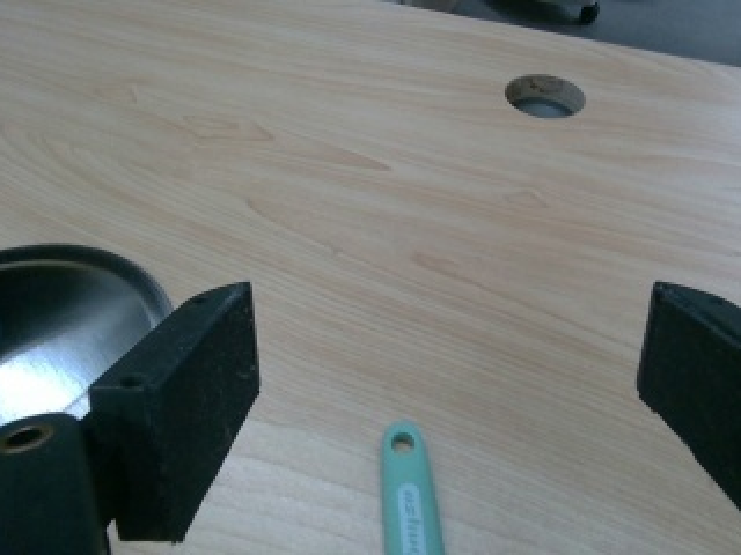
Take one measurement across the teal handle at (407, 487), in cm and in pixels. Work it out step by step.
Actual span: about 1.6 cm
Edge pixels: (380, 489), (431, 487)
Span in the image = sqrt((431 - 380)^2 + (489 - 487)^2) = 51 px
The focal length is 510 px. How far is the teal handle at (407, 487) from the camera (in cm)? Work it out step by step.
Depth = focal length * actual span / span in the image = 510 * 1.6 / 51 = 16.0 cm
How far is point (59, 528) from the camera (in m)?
0.047
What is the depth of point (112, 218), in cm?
24.6
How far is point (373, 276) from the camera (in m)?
0.224
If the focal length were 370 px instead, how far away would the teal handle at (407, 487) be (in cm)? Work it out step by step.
Depth = focal length * actual span / span in the image = 370 * 1.6 / 51 = 11.6 cm
